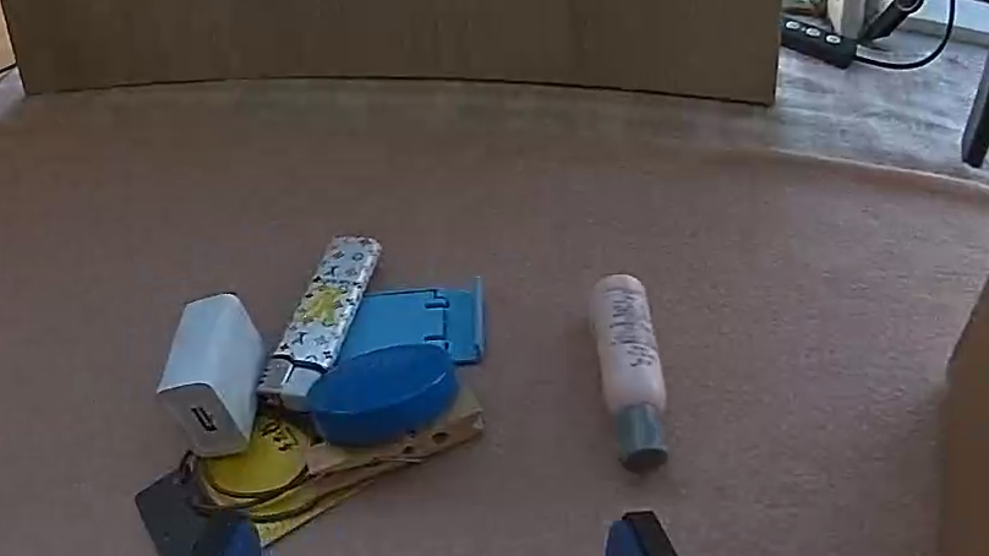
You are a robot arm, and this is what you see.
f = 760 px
1. To crop the patterned lighter at (332, 319) out of the photo while keeping the yellow tag at (258, 469), which edge should you trim from: top or bottom?
top
2. If this photo were flipped top-to-bottom, on which side of centre would the yellow tag at (258, 469) be: left or right?
left
3. Turn the picture a quarter turn counterclockwise: would the patterned lighter at (332, 319) be below or above the pink tube at (626, 368)?
below
4. If the camera had to dodge the cardboard box at (987, 414), which way should it dodge, right or left?
left
5. Would 'it's to the left of the patterned lighter at (332, 319)' be a correct hint for locating the pink tube at (626, 368) in this photo?
no
